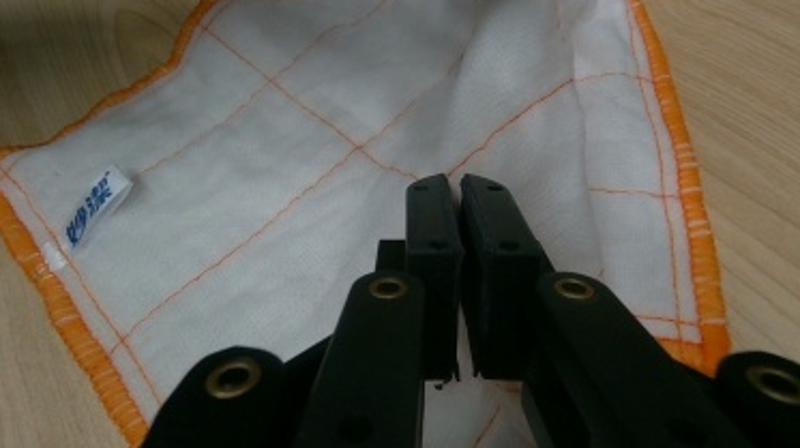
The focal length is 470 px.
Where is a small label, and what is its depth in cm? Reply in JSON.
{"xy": [108, 189], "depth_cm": 15.1}
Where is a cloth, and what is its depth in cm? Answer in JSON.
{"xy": [432, 61], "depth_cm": 17.0}
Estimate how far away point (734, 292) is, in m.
0.122
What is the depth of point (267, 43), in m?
0.181
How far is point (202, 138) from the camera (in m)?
0.161
